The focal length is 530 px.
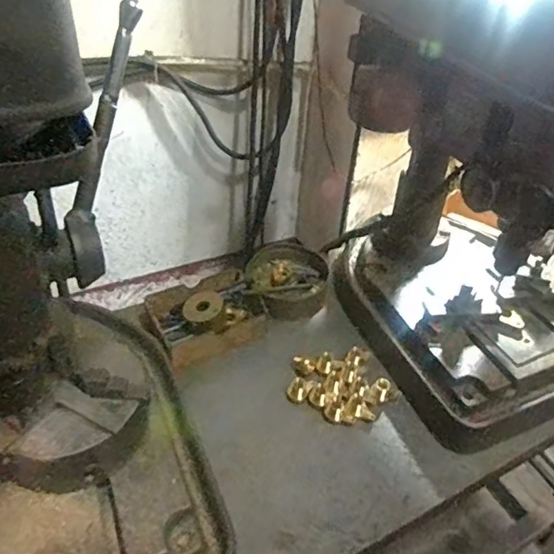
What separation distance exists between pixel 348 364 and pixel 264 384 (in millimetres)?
138

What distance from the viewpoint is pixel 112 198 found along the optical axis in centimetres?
149.6

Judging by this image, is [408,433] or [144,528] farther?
[408,433]

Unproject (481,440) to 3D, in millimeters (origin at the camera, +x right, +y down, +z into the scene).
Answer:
(295, 230, 778)

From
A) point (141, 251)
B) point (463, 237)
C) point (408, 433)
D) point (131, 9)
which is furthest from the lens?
point (141, 251)

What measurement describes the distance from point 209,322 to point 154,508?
317 mm

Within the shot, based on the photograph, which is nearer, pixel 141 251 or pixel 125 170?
pixel 125 170

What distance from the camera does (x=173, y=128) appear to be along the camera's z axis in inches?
56.82

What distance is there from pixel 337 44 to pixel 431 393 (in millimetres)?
986

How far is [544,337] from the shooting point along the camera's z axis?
0.853 metres

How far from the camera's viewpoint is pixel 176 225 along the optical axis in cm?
164.7

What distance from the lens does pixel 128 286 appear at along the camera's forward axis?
5.553ft

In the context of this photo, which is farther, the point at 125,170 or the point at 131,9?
the point at 125,170

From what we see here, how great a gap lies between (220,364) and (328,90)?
0.900 m

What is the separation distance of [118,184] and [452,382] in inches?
41.68

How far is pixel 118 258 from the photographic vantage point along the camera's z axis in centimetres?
162.2

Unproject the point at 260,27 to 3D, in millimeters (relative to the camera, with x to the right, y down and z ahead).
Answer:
(-45, -655, 1324)

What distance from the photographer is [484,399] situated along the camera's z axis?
77.3 cm

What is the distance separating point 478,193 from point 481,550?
3.040ft

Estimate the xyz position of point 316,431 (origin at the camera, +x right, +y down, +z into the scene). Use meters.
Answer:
(0.059, 0.218, 0.798)

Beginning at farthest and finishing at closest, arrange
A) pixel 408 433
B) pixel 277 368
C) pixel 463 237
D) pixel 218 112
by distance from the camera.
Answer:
pixel 218 112 > pixel 463 237 > pixel 277 368 > pixel 408 433

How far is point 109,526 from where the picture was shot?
0.612 meters

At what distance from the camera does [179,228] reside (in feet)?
5.443
